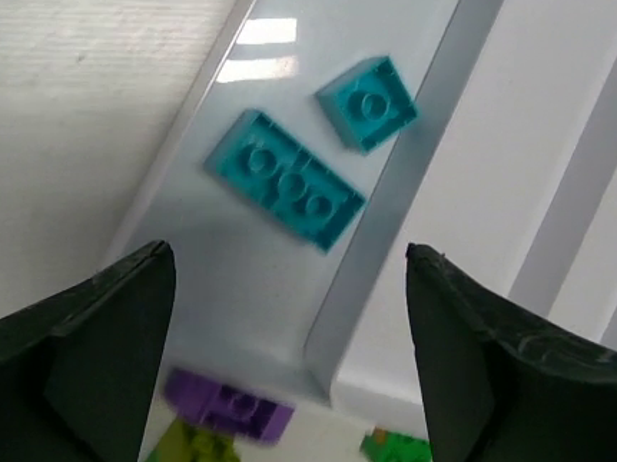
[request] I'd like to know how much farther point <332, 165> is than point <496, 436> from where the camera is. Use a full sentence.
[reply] The front-to-back separation from point <496, 436> back to point <332, 165> is 18.0 centimetres.
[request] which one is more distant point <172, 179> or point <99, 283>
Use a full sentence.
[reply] Ranking point <172, 179> and point <99, 283> by depth, the farther comes out as point <172, 179>.
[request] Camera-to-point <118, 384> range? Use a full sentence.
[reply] Point <118, 384> has a depth from the camera of 10.9 centimetres.
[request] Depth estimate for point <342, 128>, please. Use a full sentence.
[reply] The camera's distance to point <342, 128> comes out to 24.1 centimetres.
